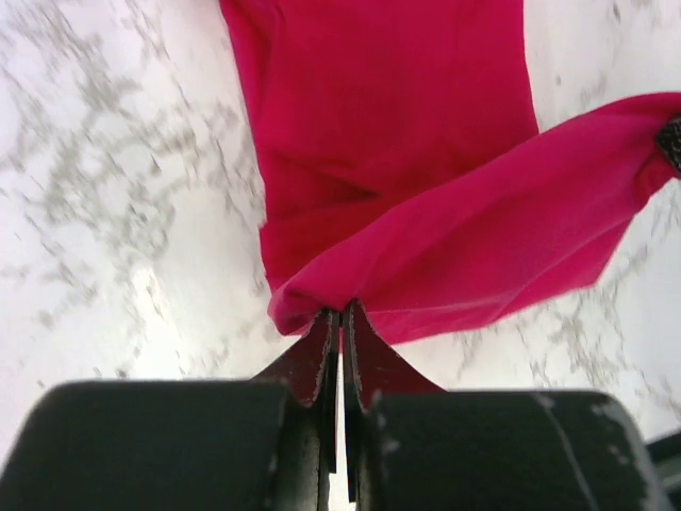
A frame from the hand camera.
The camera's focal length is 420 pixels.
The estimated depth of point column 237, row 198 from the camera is 10.6 in.
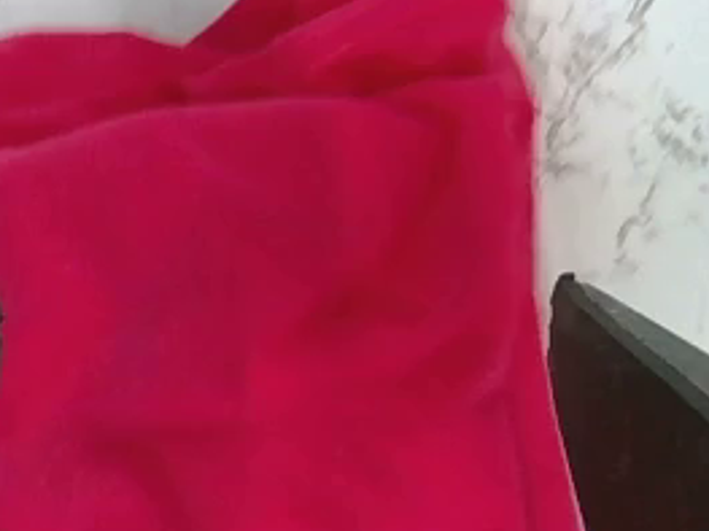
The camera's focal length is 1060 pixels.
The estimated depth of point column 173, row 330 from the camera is 10.3 in.
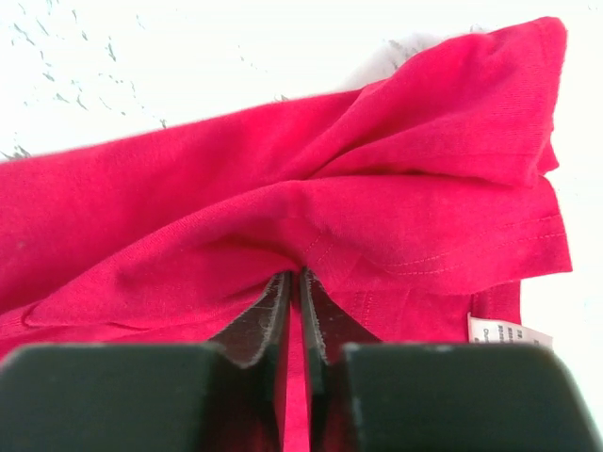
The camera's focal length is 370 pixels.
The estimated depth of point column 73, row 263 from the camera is 5.6 in.
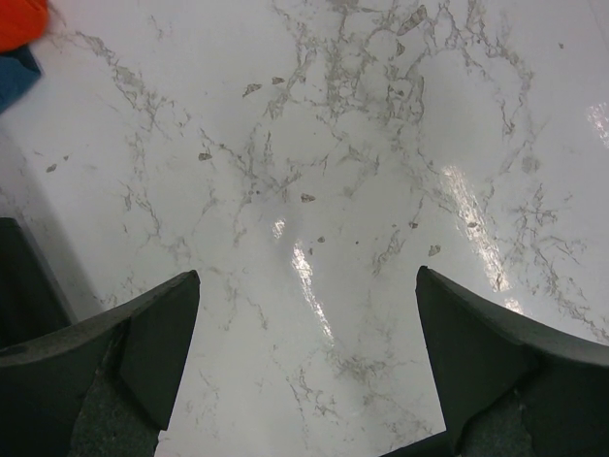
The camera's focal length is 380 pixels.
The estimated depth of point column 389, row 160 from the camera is 11.1 in.
